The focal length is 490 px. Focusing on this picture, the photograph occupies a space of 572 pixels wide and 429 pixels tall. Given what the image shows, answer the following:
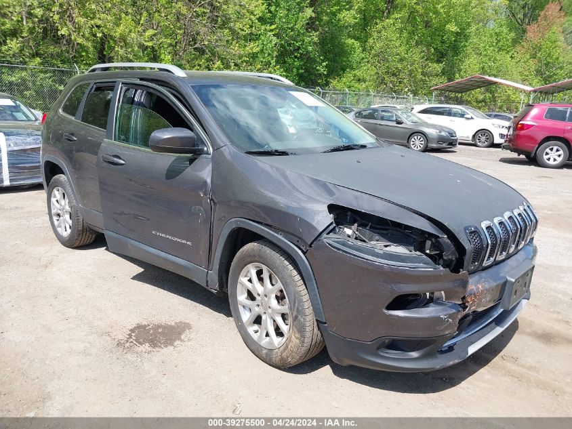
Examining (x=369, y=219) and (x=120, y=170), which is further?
(x=120, y=170)

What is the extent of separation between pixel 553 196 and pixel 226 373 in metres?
8.45

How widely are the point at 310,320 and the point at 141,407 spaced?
3.54 ft

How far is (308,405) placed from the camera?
2.81m

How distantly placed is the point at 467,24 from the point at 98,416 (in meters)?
47.2

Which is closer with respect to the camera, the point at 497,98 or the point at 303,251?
the point at 303,251

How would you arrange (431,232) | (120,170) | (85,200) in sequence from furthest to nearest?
(85,200), (120,170), (431,232)

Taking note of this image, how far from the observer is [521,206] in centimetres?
338

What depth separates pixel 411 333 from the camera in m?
2.58

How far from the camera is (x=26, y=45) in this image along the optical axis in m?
15.6

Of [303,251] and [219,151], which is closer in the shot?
[303,251]

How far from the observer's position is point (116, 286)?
14.5 ft

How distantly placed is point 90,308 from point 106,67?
2.43 m

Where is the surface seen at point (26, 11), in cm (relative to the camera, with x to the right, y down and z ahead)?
(-807, -630, 1516)

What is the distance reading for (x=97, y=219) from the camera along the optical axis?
180 inches

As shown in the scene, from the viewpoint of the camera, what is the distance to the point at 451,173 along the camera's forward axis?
3.46 metres

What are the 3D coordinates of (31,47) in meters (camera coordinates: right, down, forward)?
(-8.22, -5.41, 15.74)

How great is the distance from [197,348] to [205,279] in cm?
48

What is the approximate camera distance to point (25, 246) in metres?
5.40

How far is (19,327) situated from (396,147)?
11.0 ft

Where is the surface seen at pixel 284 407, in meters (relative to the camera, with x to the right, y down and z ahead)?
(-0.01, 1.10, 2.78)

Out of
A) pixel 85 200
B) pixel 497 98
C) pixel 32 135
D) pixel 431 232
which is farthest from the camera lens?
pixel 497 98

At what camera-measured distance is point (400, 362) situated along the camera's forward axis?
8.68 feet
